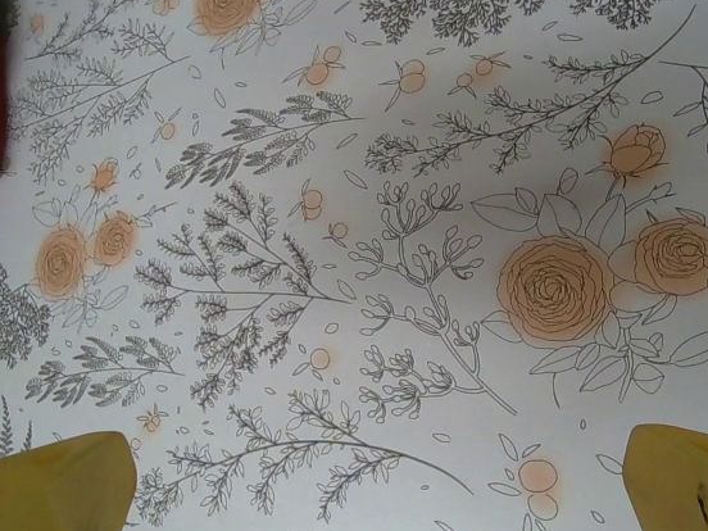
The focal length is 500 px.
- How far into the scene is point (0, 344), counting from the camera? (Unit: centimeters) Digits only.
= 29.6
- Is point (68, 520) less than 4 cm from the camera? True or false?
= false
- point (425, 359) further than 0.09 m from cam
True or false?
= true
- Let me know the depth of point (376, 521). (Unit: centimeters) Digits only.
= 19.1
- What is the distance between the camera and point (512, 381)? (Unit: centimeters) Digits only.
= 17.7
